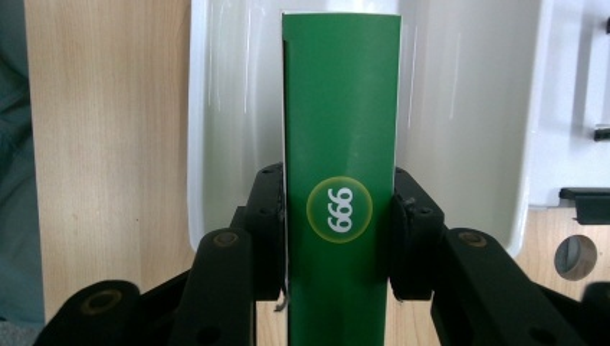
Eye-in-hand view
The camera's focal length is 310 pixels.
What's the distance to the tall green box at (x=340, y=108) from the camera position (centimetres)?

roughly 7.9 centimetres

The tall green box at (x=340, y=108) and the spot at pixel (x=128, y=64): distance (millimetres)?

roughly 245 millimetres

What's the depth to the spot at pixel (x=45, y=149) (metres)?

roughly 0.253 metres

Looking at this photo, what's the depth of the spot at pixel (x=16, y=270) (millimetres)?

roughly 336 millimetres

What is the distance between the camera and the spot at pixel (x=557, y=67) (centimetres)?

roughly 27.2 centimetres

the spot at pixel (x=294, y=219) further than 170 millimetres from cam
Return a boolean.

false

